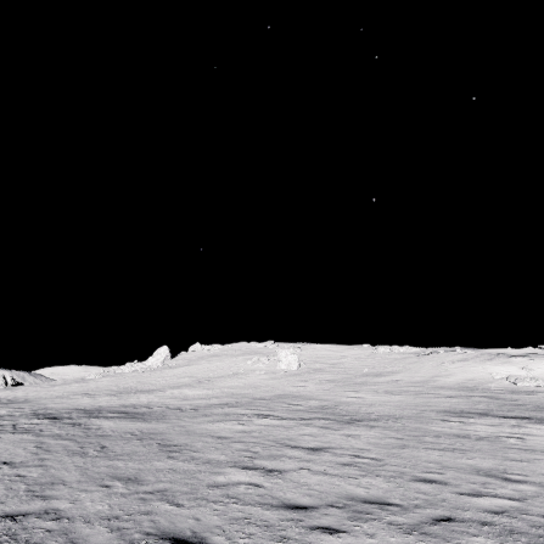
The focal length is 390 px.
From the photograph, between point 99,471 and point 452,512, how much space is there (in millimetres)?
8469

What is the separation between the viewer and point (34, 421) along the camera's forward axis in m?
19.2

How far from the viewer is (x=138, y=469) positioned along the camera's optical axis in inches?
398

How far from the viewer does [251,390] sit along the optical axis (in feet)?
110

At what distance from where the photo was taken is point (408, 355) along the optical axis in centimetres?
4697

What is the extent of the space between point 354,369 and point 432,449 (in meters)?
29.1

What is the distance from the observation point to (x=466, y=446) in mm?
13795

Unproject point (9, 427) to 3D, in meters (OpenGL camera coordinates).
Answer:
(-12.32, -7.46, -16.95)

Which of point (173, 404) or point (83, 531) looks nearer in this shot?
point (83, 531)

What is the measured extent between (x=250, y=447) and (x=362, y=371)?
94.6 ft

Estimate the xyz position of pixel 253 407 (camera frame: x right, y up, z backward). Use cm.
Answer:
(-122, -886, -2415)

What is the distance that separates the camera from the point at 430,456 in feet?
39.6

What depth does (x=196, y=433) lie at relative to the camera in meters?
15.5

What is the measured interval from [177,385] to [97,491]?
3302cm

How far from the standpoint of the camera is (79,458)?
11.2m

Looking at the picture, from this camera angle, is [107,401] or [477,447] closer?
[477,447]

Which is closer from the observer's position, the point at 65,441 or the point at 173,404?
the point at 65,441

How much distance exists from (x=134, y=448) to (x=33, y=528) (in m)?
6.77

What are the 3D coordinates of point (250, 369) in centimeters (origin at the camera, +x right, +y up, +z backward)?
(-272, -1204, -4522)

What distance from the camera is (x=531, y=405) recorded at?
902 inches

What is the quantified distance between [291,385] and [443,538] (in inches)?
1156

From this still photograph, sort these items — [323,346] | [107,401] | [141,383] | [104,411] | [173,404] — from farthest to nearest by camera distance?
[323,346] > [141,383] > [107,401] > [173,404] > [104,411]

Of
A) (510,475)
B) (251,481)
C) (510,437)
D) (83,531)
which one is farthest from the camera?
(510,437)
